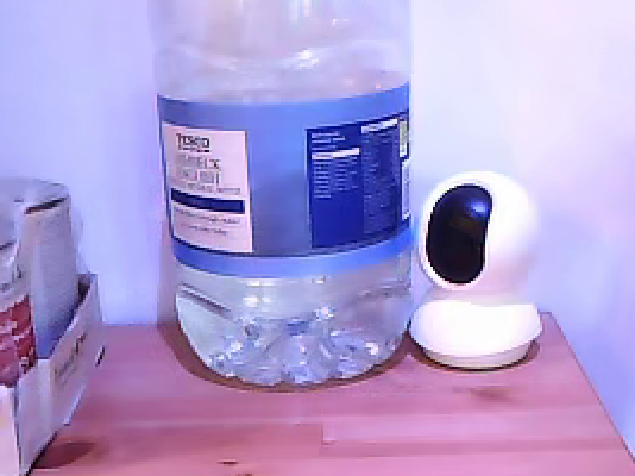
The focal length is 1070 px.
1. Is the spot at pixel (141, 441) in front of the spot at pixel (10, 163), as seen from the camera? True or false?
True
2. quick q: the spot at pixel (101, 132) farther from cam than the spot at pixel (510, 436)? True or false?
True
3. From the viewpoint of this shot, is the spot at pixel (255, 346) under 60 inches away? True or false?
True
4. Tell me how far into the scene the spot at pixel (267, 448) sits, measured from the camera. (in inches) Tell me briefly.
About 20.6 inches.
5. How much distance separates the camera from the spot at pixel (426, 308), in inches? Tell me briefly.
The camera is 26.0 inches from the spot at pixel (426, 308).
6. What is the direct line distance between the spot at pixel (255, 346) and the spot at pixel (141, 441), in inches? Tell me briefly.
About 3.8 inches apart.
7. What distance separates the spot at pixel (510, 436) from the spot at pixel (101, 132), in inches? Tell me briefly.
It's about 12.0 inches.
